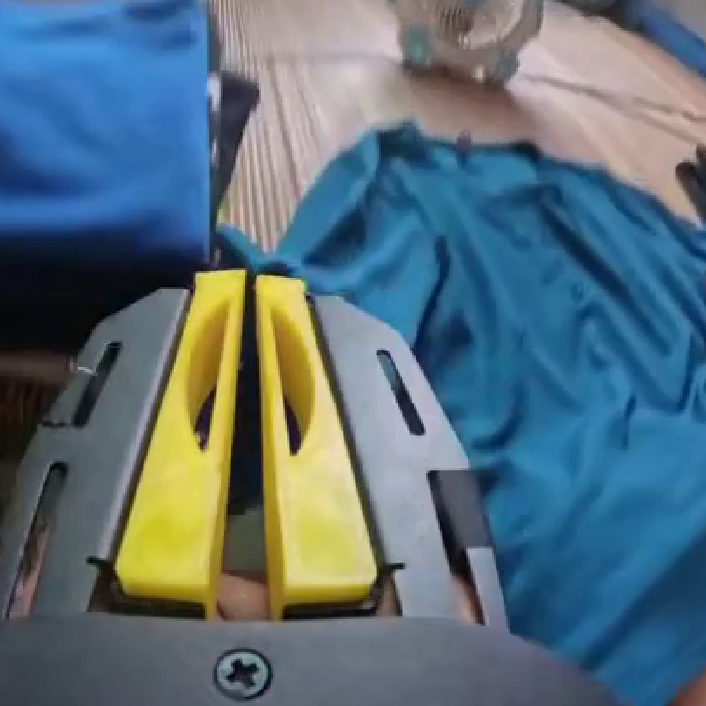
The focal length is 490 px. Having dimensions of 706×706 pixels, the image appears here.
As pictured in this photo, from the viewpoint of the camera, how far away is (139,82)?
0.29 metres

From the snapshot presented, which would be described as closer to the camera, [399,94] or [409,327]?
[409,327]

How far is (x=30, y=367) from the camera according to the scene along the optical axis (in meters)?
0.32

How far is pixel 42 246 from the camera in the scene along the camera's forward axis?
22.0 centimetres

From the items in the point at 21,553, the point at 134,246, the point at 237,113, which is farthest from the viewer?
the point at 237,113

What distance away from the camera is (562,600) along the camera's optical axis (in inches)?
11.63

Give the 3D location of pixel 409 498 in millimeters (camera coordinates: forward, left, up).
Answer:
(78, -10, -23)

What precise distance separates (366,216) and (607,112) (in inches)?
29.05

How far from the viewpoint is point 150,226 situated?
0.24 metres

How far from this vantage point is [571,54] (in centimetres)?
110.5

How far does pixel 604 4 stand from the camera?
1.47 meters

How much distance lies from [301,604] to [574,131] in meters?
0.94

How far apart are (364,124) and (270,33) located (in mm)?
401

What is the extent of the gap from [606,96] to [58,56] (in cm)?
110.4

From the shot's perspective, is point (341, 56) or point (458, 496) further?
point (341, 56)

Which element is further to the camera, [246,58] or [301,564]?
[246,58]

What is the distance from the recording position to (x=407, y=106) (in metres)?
0.72

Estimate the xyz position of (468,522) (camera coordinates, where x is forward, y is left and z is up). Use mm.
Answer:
(77, -19, -27)

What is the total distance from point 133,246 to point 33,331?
9.2 centimetres

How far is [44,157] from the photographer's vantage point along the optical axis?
22.8 centimetres

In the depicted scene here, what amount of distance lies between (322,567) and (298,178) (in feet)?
1.81

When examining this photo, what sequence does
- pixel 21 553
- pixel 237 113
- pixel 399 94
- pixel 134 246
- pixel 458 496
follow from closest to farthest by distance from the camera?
pixel 21 553 < pixel 458 496 < pixel 134 246 < pixel 237 113 < pixel 399 94

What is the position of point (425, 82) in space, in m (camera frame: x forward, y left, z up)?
(0.793, -0.145, 0.472)
